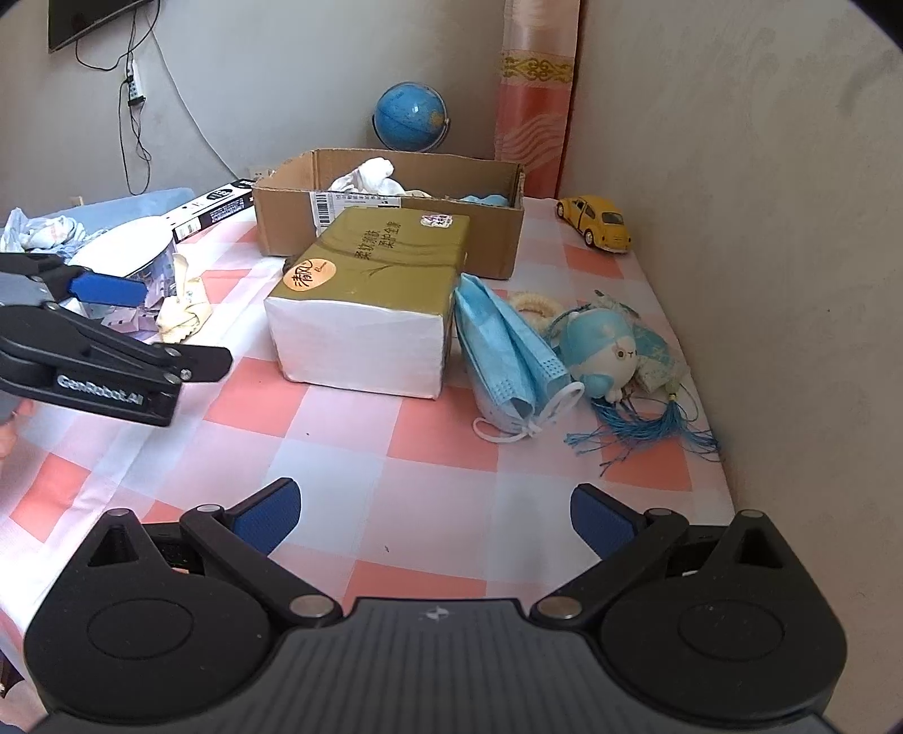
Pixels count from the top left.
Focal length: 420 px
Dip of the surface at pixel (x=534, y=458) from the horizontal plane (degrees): 0
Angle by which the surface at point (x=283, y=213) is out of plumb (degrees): 3
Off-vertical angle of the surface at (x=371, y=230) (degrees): 89
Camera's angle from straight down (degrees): 48
